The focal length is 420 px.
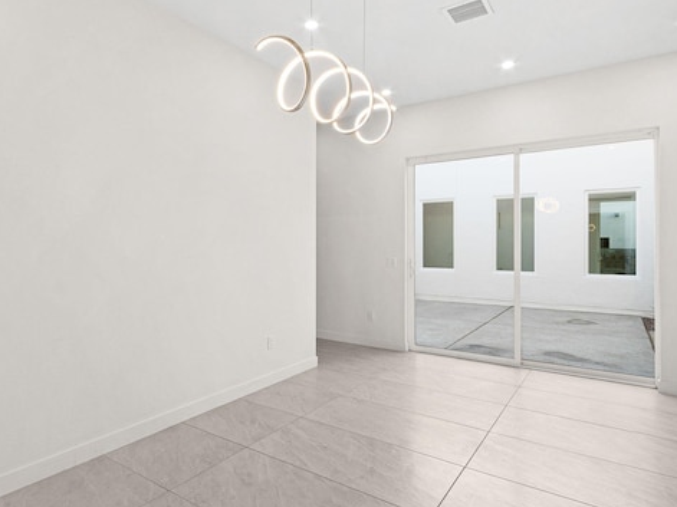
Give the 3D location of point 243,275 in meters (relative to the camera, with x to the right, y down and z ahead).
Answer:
(-0.88, 0.19, 3.79)

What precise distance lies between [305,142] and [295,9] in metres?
1.57

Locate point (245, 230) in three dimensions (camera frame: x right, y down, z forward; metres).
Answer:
(-0.87, -0.21, 3.80)

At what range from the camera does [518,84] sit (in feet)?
15.7

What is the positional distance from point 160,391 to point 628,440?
3.35 meters

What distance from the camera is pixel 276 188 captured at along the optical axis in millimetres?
4166

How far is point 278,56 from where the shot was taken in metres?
3.91

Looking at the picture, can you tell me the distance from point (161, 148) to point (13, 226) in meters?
1.14

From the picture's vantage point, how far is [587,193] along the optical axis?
4.76m

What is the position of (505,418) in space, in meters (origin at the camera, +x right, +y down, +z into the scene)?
(1.29, 1.29, 3.46)

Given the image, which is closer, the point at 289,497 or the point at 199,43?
the point at 289,497

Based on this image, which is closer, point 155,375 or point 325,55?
point 325,55

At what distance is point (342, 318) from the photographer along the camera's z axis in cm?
601

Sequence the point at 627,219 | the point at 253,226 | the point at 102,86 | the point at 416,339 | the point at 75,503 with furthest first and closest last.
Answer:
the point at 416,339 > the point at 627,219 > the point at 253,226 > the point at 102,86 > the point at 75,503

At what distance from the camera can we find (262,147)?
3.98 m

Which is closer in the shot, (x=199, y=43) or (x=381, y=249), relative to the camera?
(x=199, y=43)

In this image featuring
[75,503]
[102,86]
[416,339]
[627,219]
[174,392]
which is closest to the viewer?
[75,503]

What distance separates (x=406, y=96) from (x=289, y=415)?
12.6 feet

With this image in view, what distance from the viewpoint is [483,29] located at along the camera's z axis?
3571 millimetres

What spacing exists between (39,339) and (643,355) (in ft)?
18.7

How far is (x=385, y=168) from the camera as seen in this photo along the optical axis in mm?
5587

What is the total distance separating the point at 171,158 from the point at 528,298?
13.9ft

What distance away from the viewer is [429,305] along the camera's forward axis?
20.2ft
